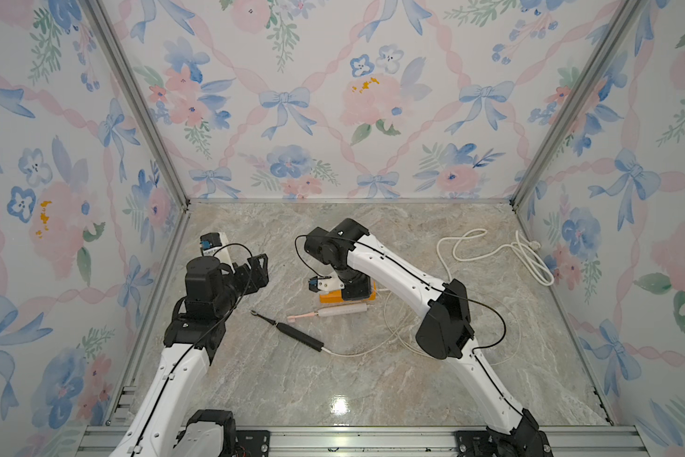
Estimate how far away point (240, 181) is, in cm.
121.2
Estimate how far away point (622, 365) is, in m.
0.820
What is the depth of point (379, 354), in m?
0.893
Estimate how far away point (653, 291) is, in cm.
74.3
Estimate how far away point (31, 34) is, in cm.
63.1
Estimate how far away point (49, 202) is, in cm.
66.0
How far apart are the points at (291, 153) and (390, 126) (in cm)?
31.7
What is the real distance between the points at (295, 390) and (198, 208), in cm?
71.7
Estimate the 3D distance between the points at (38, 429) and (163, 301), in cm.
39.9
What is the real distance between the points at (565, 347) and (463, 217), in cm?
47.8
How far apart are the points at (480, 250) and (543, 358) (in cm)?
34.9
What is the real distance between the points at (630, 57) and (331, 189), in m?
0.846
